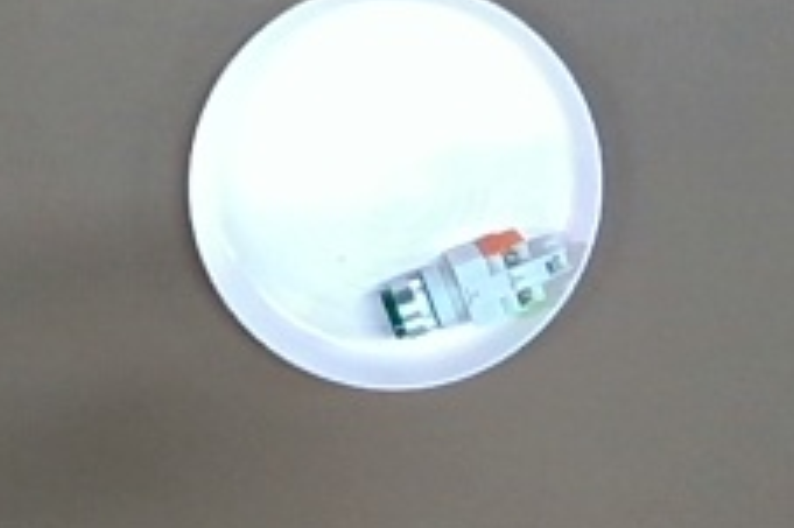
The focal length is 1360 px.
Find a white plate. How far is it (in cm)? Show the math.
Location: (393, 120)
Edge pixels: (190, 185), (599, 185)
Apparent size = 599 - 190 = 409 px
True size ≈ 18.4 cm
Depth = focal length * true size / apparent size = 1360 * 18.4 / 409 = 61.2 cm
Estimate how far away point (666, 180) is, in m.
0.62
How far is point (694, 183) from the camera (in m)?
0.62
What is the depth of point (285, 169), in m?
0.62
